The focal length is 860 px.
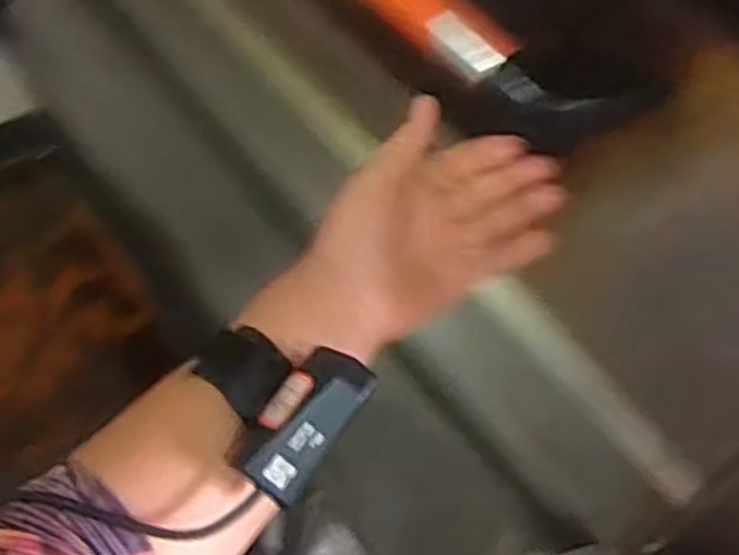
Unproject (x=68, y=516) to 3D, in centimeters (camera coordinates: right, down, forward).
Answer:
(-13.2, 10.5, 35.7)

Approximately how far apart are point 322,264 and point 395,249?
0.042 m

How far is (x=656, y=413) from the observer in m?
0.864

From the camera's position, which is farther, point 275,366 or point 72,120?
point 72,120

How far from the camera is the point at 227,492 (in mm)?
386

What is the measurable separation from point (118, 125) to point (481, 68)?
0.576 metres

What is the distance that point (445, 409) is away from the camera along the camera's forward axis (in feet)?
2.752

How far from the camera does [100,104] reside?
961 millimetres

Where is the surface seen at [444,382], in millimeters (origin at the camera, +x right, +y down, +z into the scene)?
(68, 100, 839)

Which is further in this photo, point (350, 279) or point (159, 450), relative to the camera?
point (350, 279)

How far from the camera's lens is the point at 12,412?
778 mm

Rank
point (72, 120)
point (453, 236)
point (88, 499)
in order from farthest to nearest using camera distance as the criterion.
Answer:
1. point (72, 120)
2. point (453, 236)
3. point (88, 499)

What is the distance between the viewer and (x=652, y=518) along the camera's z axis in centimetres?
70.1

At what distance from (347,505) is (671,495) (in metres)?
0.294

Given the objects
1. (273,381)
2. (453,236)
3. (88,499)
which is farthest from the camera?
(453,236)

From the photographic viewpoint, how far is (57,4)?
1.189m

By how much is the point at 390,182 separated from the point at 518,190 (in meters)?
0.093

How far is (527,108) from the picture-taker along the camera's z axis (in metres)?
0.515

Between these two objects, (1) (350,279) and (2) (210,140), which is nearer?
(1) (350,279)

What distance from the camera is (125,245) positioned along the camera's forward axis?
36.53 inches

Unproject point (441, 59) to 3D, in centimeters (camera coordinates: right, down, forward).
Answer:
(3.8, -12.3, 51.3)

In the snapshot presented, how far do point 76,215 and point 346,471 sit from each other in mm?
394

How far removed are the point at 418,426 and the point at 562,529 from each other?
0.512ft
